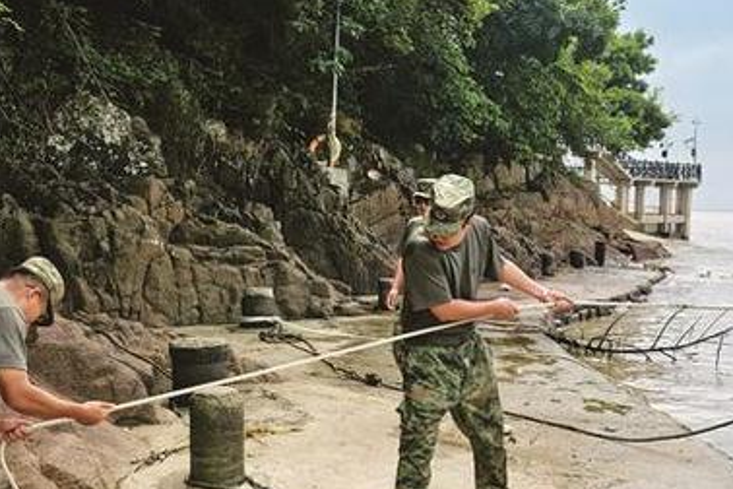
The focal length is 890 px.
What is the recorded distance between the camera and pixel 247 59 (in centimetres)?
2023

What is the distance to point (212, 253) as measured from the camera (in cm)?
1406

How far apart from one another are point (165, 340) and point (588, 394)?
14.8ft

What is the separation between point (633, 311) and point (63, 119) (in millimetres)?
13047

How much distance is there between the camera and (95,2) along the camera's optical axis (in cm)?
1780

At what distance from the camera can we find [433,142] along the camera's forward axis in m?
27.2

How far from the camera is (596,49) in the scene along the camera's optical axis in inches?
1281

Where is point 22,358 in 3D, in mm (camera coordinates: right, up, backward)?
(-1392, -466, -3762)

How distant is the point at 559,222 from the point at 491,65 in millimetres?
5996

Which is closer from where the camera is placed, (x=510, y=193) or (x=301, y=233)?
(x=301, y=233)

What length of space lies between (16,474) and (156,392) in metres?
2.66

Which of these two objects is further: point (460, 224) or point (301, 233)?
point (301, 233)

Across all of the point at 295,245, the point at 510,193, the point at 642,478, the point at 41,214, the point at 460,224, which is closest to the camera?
the point at 460,224

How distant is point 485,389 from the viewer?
4560mm

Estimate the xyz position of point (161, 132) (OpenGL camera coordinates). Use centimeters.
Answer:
(-371, 203, -1683)

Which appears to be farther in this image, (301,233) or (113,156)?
(301,233)

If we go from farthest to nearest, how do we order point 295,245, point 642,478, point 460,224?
point 295,245
point 642,478
point 460,224

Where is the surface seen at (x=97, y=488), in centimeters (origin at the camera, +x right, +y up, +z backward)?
(-164, -150, -561)

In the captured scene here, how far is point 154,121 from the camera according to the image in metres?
16.9

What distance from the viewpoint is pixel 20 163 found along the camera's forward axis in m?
13.8

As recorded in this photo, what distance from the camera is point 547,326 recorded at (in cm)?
1490

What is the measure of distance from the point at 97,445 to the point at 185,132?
11.5 m

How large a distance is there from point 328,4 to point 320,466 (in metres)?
13.8
